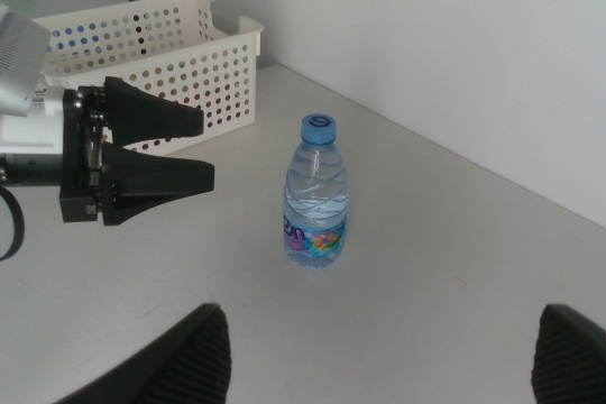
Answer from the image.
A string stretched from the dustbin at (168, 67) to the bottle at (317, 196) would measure 26.4 cm.
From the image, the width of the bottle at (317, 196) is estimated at 5.9 cm.
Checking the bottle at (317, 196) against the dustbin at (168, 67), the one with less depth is the bottle.
